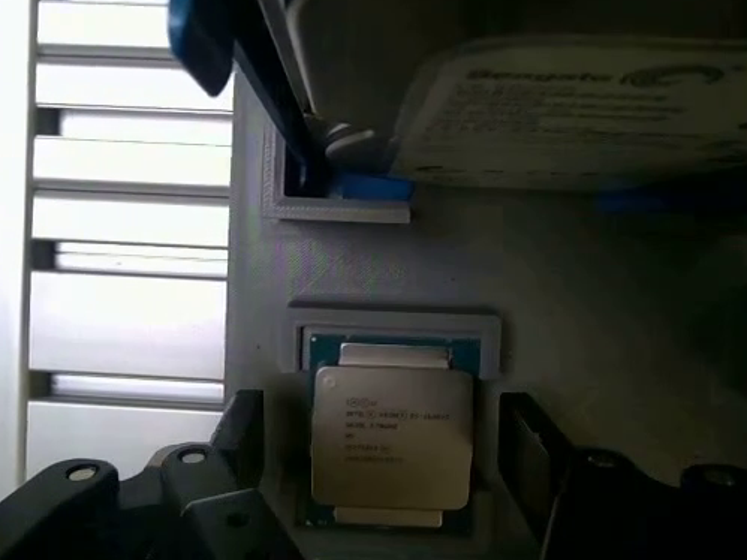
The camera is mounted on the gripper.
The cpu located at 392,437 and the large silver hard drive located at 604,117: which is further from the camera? That would be the cpu.
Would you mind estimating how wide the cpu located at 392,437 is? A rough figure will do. I'd put it at 4 cm.
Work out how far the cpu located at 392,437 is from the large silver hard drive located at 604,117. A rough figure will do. 11 cm or so.
